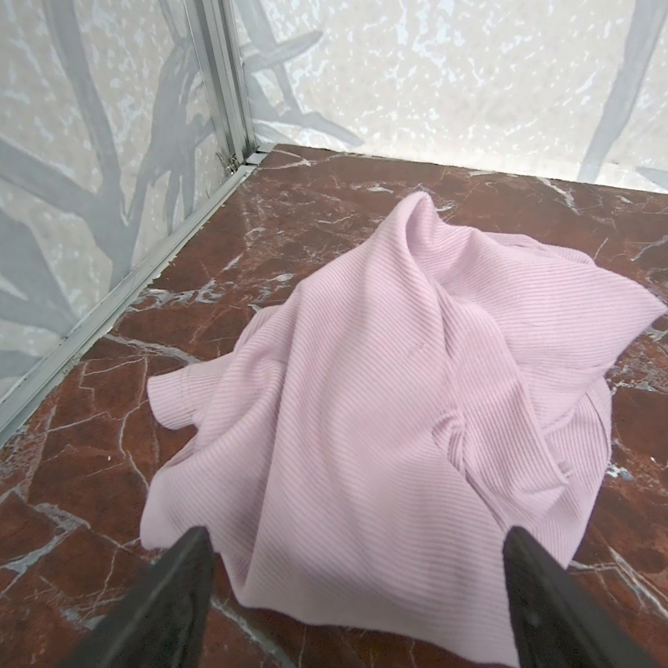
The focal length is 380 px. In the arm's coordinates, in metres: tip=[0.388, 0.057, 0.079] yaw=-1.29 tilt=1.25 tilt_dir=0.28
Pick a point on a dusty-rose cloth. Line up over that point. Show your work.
Dusty-rose cloth: pixel (400, 416)
Spot straight below the gripper: (359, 581)
Gap right in the image: about 0.014 m
Gap up in the image: about 0.043 m
Image right, in the arm's axes = (cos(yaw), sin(yaw)) = (cos(-1.29), sin(-1.29)) = (0.277, -0.961)
Image up, in the arm's axes = (-sin(yaw), cos(yaw)) = (0.961, 0.277)
Move = gap right * image right + gap up * image up = 0.014 * (0.277, -0.961) + 0.043 * (0.961, 0.277) = (0.045, -0.002) m
New position = tip + move = (0.388, 0.057) + (0.045, -0.002) = (0.433, 0.055) m
Length of the move = sqrt(0.045^2 + (-0.002)^2) = 0.045 m
Lined up before moving (within 0.02 m)? 0.045 >= 0.02, so no
